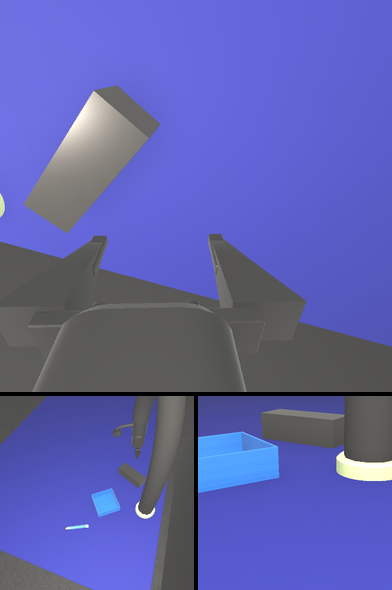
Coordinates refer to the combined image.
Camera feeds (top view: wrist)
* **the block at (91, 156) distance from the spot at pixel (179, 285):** 9.5in.
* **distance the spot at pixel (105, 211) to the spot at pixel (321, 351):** 25.2in.
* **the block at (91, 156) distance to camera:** 6.5in.
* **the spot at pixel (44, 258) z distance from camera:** 21.0in.
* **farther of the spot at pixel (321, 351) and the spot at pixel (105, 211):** The spot at pixel (321, 351).
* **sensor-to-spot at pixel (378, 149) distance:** 8.0in.
